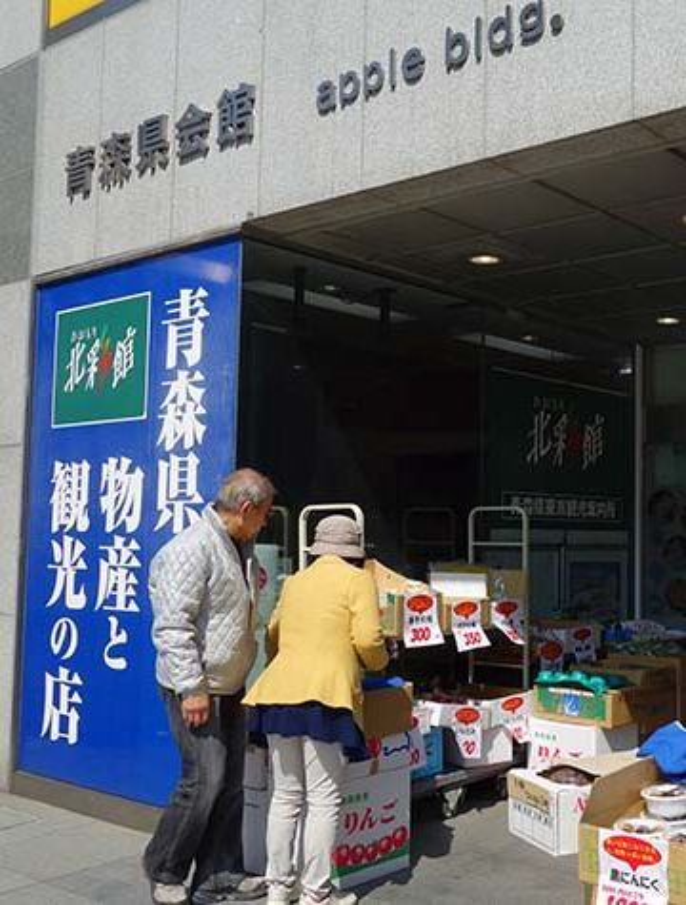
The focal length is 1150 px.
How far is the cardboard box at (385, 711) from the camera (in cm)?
510.2
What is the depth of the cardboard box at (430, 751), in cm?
602.7
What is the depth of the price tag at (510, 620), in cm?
649.2
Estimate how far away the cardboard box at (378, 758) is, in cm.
510.2
